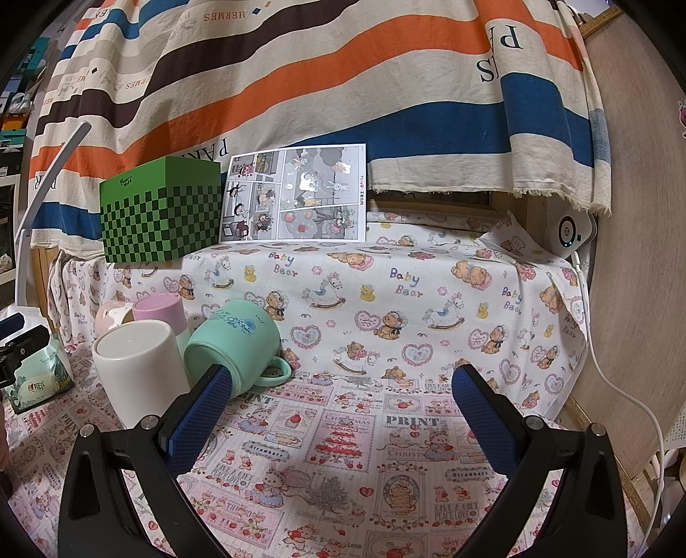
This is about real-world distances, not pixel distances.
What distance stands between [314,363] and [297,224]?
0.634 feet

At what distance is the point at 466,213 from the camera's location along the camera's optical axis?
36.3 centimetres

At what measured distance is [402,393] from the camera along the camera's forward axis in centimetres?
27.7

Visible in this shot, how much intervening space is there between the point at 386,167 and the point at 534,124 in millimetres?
206

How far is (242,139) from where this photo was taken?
0.376m

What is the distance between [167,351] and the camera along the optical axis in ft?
0.502

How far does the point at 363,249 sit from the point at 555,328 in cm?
26.9

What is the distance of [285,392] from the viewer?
277 mm

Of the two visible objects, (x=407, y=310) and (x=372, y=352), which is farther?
(x=372, y=352)

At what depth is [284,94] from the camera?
0.326 m

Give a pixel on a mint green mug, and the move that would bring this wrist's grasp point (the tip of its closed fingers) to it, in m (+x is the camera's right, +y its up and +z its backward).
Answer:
[236, 343], offset (-0.105, -0.016, -0.110)

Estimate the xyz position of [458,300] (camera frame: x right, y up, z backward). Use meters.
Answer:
(0.123, -0.011, -0.262)

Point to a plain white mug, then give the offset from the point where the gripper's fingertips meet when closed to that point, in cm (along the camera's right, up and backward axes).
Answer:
(137,369), offset (-13.3, -1.5, 0.3)

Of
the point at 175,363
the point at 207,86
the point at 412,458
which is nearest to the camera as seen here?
the point at 175,363

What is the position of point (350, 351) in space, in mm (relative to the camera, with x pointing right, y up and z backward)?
(9, -72, -303)

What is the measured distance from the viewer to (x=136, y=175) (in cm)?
24.4

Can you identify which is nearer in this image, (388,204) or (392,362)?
(392,362)

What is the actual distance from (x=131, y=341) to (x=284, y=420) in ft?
0.523

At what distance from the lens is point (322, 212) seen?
0.365 m
